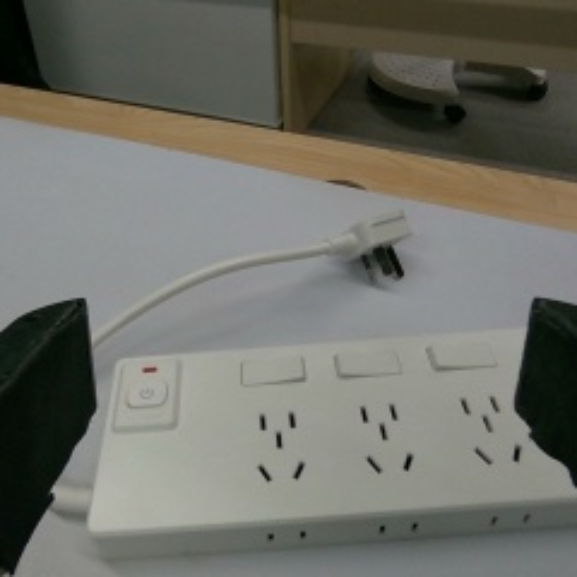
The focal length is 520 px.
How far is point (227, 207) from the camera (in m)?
0.383
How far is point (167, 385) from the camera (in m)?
0.239
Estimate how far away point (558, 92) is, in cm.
189.1
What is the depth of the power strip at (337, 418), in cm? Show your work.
Real size: about 8.7 cm
Edges: (332, 342), (347, 541)
Size in the image = sqrt((347 - 332)^2 + (541 - 342)^2) = 200 px
Distance = focal length * real size / size in the image = 520 * 8.7 / 200 = 22.6 cm
